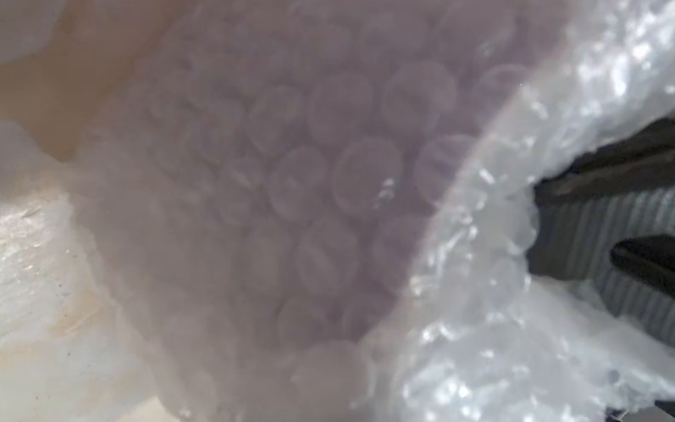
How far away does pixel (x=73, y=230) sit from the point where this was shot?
about 0.130 metres
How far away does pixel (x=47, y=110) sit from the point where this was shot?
about 0.117 metres
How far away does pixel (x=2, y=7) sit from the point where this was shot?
about 0.105 metres
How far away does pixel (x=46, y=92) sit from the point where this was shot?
about 0.115 metres
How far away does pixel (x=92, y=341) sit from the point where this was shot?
about 0.144 metres
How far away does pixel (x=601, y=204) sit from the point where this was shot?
about 0.092 metres
